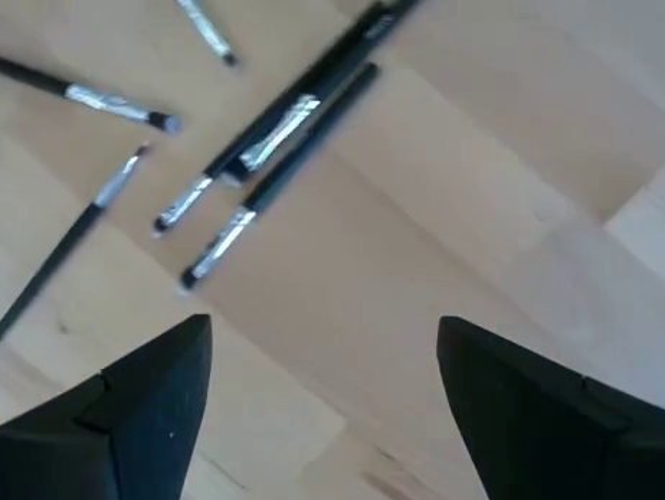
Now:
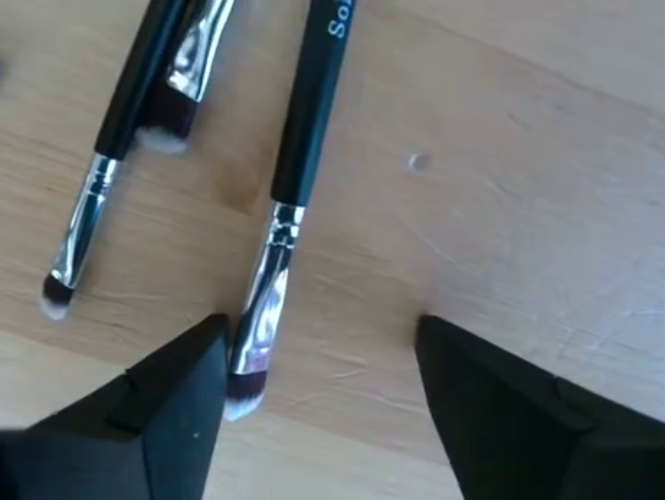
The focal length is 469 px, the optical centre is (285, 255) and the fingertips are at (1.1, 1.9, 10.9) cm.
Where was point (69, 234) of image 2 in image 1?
[177, 202]
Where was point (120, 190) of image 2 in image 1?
[206, 192]
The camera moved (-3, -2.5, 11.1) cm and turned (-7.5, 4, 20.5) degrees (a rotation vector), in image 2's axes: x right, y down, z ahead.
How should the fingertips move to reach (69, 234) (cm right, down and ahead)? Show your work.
Match in image 1: (177, 202)
Lens distortion: small
Without the rotation = (177, 202) rotated by (7.5, -4, -20.5) degrees = (117, 187)
Parallax in x = 117 − 69 = 48 px
Pixels from centre = 117 − 285 = -168 px
Depth = (focal length × move right − pixels from centre × move ahead) / parallax = (469 × (-3) − (-168) × 11.1) / 48 = (-1407 − (-1864.8)) / 48 = 457.8 / 48 = 9.5 cm
Right of the camera = (x − centre x) × depth / focal length = (69 − 285) × 9.5 / 469 = -4.4 cm
Down from the camera = (y − centre y) × depth / focal length = (234 − 255) × 9.5 / 469 = -0.4 cm
Offset = (right, down, depth) − fingertips = (-4.4, -0.4, 9.5) − (1.1, 1.9, 10.9) = (-5.5, -2.3, -1.4) cm
Would closing now pinch that exact spot? no
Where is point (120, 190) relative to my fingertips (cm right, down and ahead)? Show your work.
Match in image 1: (206, 192)
Lens distortion: small, but the shift is too small to rely on once the turn is undone
Estimated depth ≈ 9.6 cm
Right of the camera = (x − centre x) × depth / focal length = (120 − 285) × 9.6 / 469 = -3.4 cm
Down from the camera = (y − centre y) × depth / focal length = (190 − 255) × 9.6 / 469 = -1.3 cm
Offset = (right, down, depth) − fingertips = (-3.4, -1.3, 9.6) − (1.1, 1.9, 10.9) = (-4.5, -3.2, -1.3) cm
Would closing now pinch that exact spot? no
